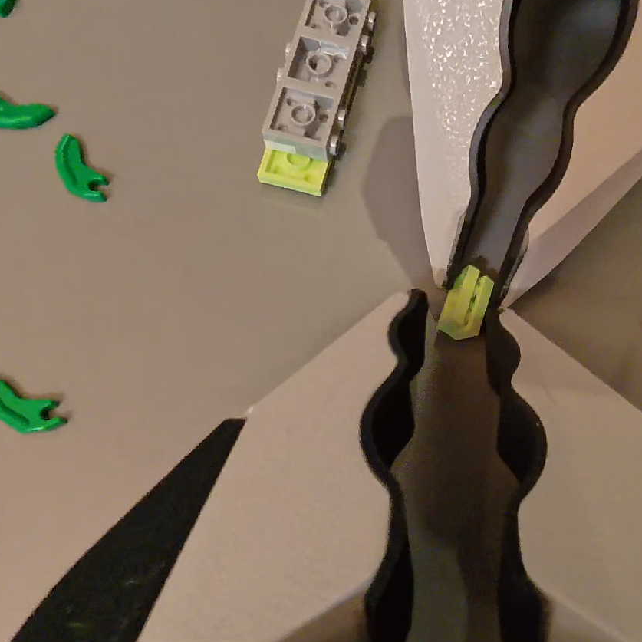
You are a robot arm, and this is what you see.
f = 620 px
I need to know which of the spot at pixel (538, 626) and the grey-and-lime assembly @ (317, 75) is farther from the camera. The grey-and-lime assembly @ (317, 75).
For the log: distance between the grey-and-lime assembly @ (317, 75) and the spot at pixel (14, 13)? 3.2 inches.
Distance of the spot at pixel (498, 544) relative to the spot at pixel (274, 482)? 3.0 inches.
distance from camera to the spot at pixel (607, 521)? 2.8 inches.
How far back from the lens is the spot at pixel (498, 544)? 5.4 inches.
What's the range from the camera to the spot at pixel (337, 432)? 3.7 inches.
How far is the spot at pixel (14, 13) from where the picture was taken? 7.6 inches.
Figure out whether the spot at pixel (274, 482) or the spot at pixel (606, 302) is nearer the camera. The spot at pixel (274, 482).
